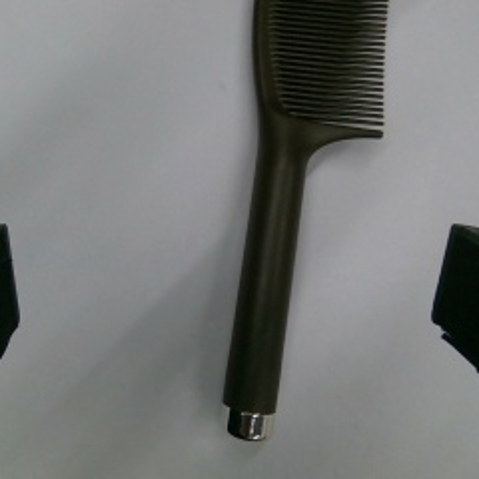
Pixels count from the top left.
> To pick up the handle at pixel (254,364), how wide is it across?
18 mm.
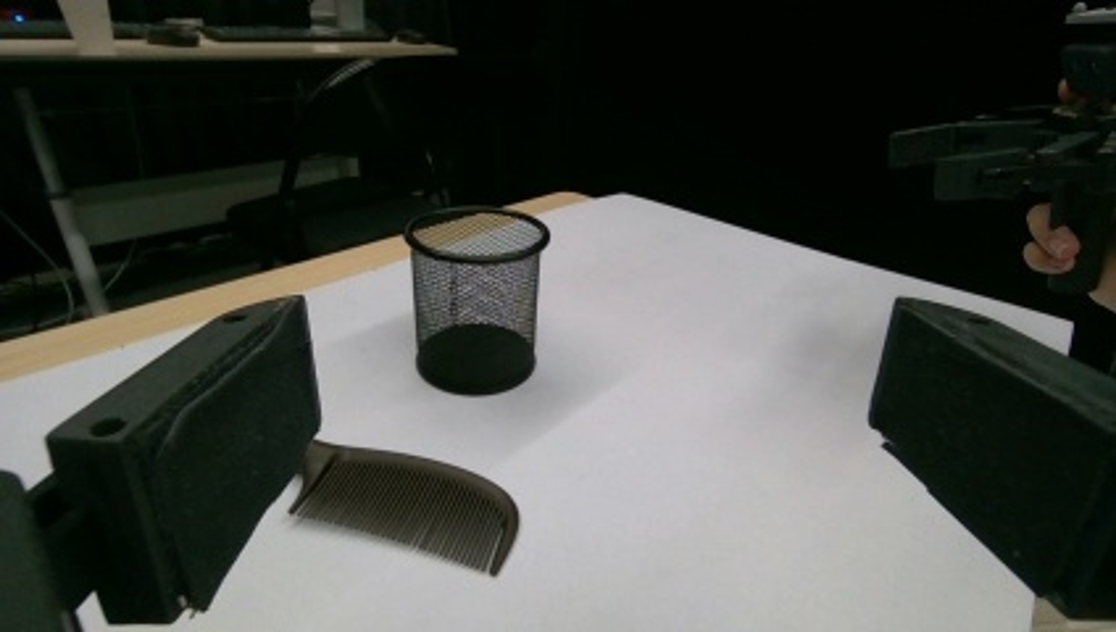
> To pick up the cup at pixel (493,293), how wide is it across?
75 mm.
